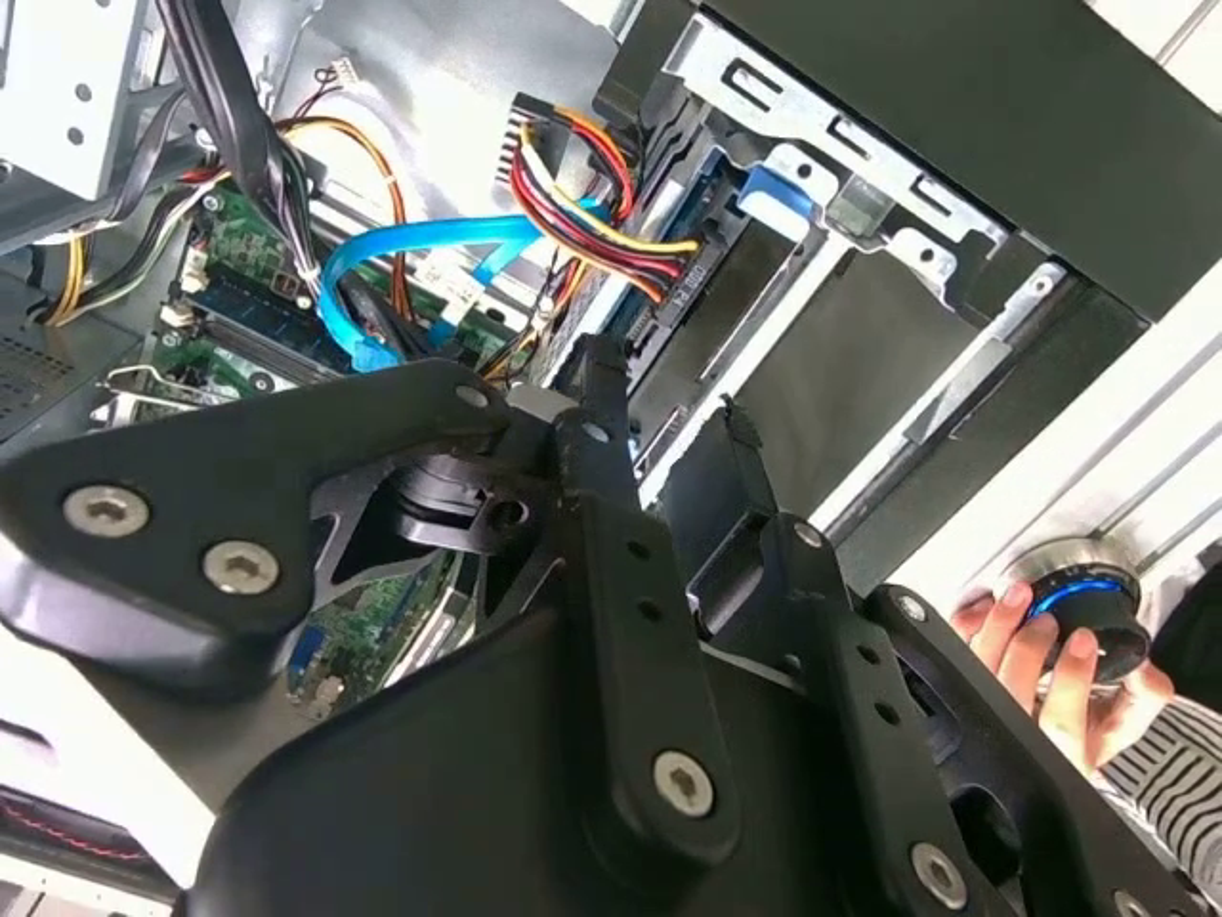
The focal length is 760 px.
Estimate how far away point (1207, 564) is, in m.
0.67
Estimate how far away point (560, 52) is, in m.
0.30
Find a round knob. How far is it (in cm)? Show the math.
Position in the image: (1083, 583)
Endpoints: (1048, 543), (1122, 675)
Size in pixels = √((1122 − 1048)² + (675 − 543)²) = 151 px
True size ≈ 7.6 cm
Distance = focal length × true size ÷ size in pixels = 760 × 7.6 ÷ 151 = 38.3 cm
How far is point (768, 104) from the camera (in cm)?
15.0
